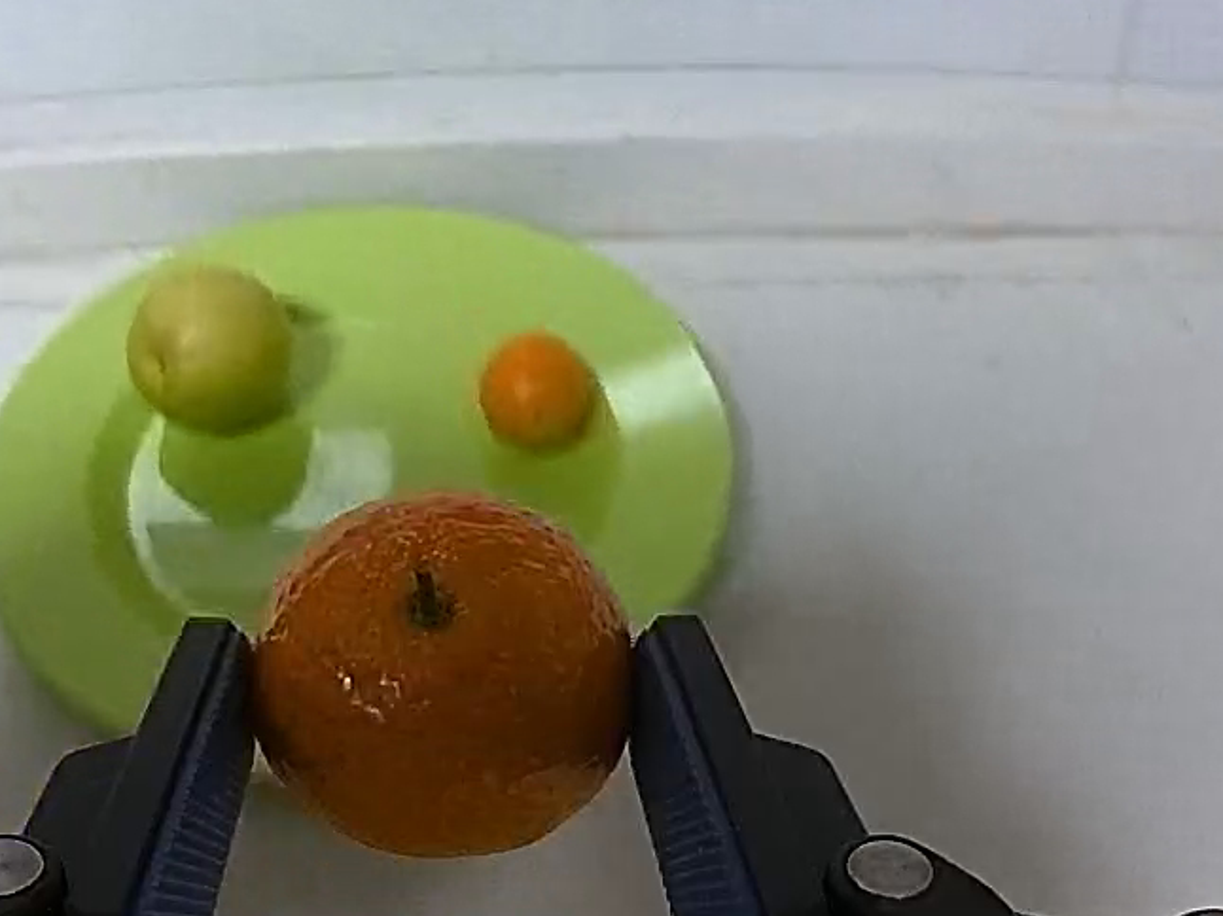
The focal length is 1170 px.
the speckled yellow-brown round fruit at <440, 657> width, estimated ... 3.8 cm
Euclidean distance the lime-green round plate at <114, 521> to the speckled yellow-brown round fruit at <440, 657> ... 24.4 cm
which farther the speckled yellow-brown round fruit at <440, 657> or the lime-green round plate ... The lime-green round plate
